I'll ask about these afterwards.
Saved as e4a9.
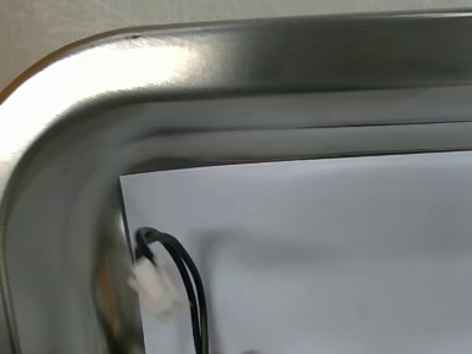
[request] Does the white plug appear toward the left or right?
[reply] Left
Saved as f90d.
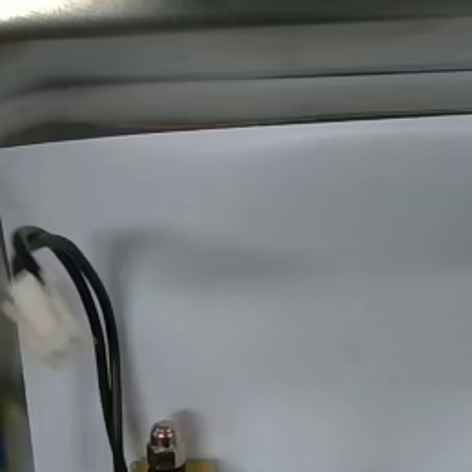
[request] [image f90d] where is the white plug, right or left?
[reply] Left
